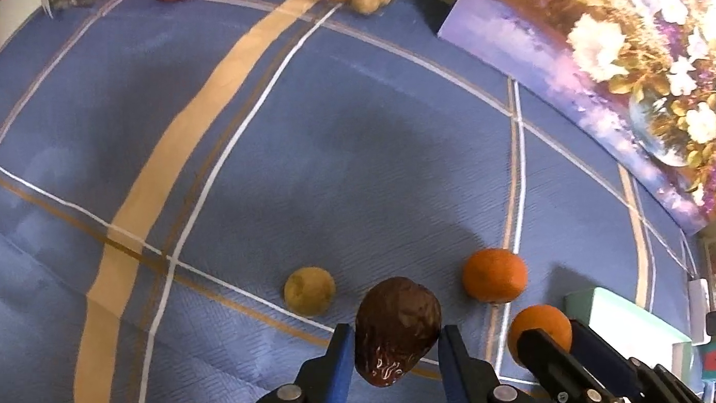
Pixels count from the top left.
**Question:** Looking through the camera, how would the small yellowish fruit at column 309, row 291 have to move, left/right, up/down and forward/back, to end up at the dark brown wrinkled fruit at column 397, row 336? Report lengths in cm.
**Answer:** Right by 4.0 cm / down by 1.3 cm / back by 2.8 cm.

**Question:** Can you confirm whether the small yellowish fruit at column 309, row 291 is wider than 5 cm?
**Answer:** No.

